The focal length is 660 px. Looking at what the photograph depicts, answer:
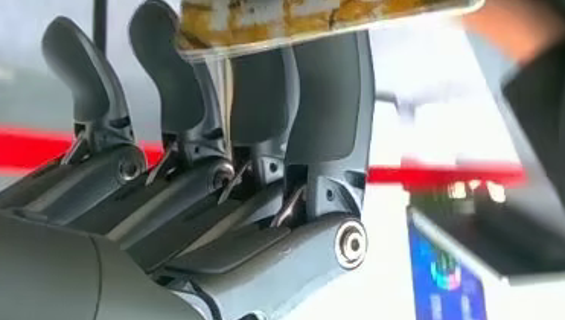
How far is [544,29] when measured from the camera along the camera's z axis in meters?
0.75

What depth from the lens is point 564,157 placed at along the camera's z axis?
2.339 feet

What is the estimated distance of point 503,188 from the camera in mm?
1013

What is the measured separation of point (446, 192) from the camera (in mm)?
1031
